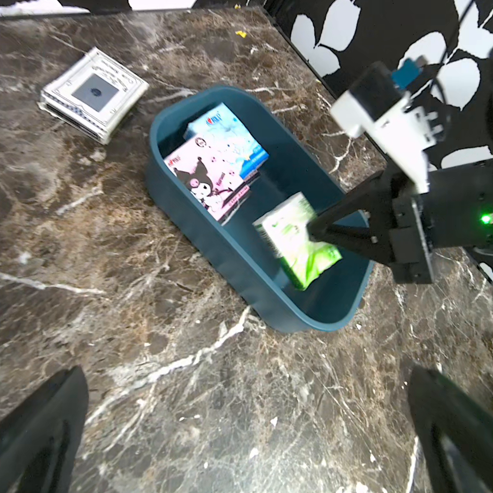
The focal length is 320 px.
Measured from the fingertips, the grey square is 31.4 centimeters away.
From the fingertips, the distance to the teal storage box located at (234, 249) comes to 17.4 centimeters.
